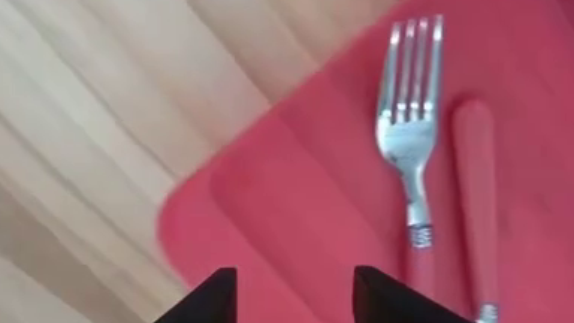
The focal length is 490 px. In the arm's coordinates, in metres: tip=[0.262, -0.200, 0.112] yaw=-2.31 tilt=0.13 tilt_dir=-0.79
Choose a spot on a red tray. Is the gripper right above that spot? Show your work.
Red tray: pixel (274, 231)
Going straight down, the gripper lands at: (278, 184)
Offset right in the picture ~ -0.002 m
Offset up in the picture ~ -0.022 m
Picture right, in the arm's axes = (cos(yaw), sin(yaw)) = (cos(-2.31), sin(-2.31)) = (-0.674, -0.739)
Picture up, in the arm's axes = (-sin(yaw), cos(yaw)) = (0.739, -0.674)
Move = offset right * picture right + offset up * picture up = -0.002 * (-0.674, -0.739) + (-0.022) * (0.739, -0.674) = (-0.015, 0.016) m
New position = tip + move = (0.262, -0.200) + (-0.015, 0.016) = (0.247, -0.184) m
Length of the move = sqrt((-0.015)**2 + 0.016**2) = 0.022 m
Lined up (within 0.02 m)? 0.022 >= 0.02, so no
